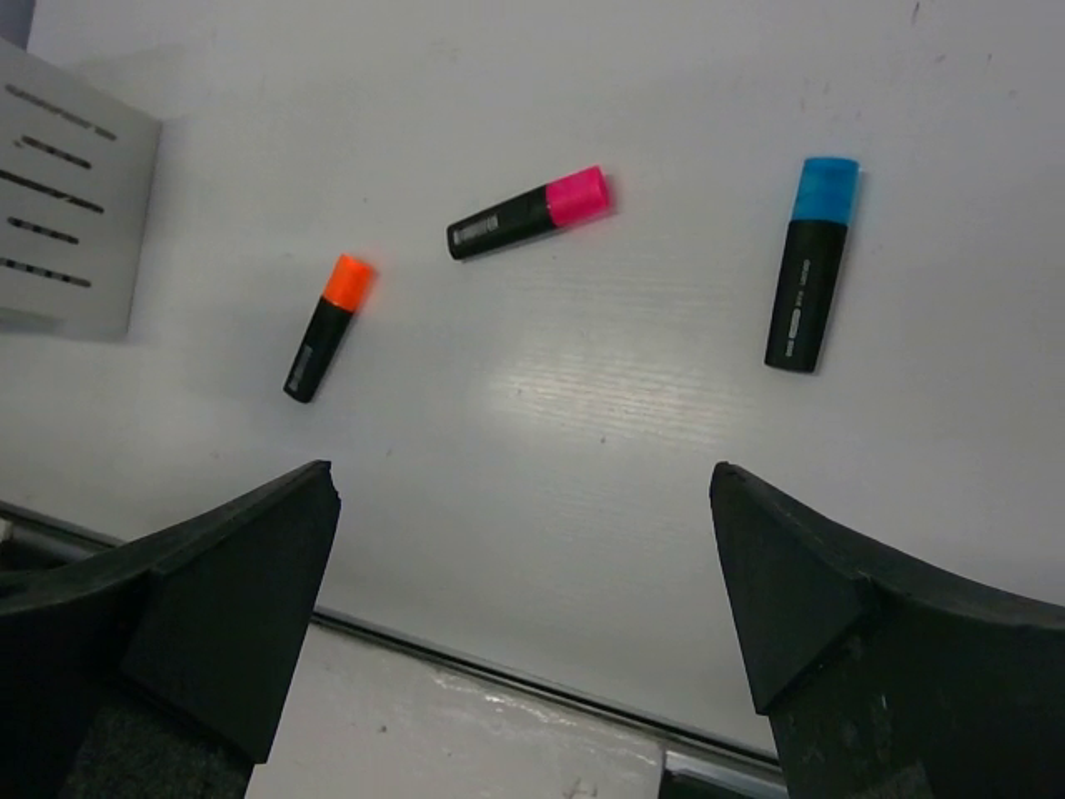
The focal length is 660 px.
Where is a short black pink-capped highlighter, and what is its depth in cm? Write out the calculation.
Location: (574, 198)
Endpoints: (520, 195), (535, 236)
Apparent size = √((535 - 520)² + (236 - 195)²) = 44 px
Real size ≈ 2.5 cm
Depth = focal length × real size / apparent size = 660 × 2.5 / 44 = 37.5 cm
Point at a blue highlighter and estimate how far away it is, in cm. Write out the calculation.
Location: (822, 208)
Endpoints: (785, 370), (834, 159)
Apparent size = √((834 - 785)² + (370 - 159)²) = 217 px
Real size ≈ 10.4 cm
Depth = focal length × real size / apparent size = 660 × 10.4 / 217 = 31.6 cm
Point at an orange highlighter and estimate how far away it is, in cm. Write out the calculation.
Location: (353, 278)
Endpoints: (293, 396), (360, 262)
Apparent size = √((360 - 293)² + (396 - 262)²) = 150 px
Real size ≈ 10.3 cm
Depth = focal length × real size / apparent size = 660 × 10.3 / 150 = 45.3 cm
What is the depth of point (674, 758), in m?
0.325
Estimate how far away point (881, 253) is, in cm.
31.3
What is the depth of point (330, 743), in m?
0.411
